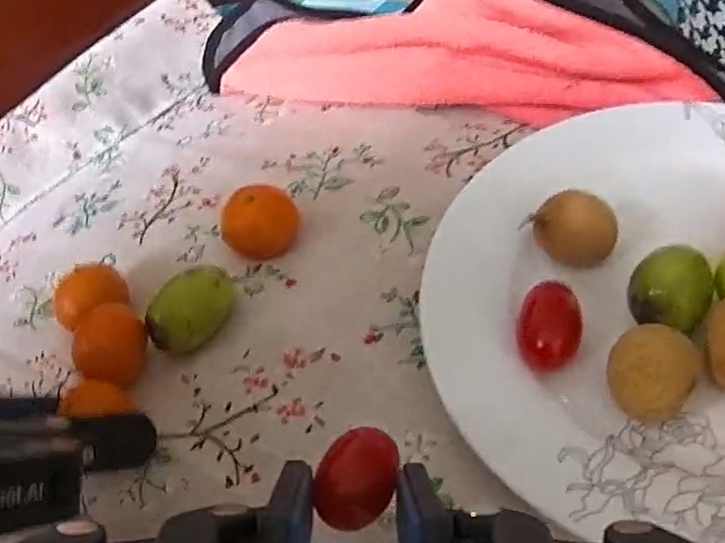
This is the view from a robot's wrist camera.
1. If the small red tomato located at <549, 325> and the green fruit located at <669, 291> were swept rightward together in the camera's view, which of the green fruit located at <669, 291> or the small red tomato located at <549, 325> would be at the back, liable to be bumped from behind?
The small red tomato.
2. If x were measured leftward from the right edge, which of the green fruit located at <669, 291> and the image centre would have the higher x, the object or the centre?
The centre.
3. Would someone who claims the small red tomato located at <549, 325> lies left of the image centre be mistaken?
Yes.
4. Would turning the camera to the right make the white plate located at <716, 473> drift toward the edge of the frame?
No.
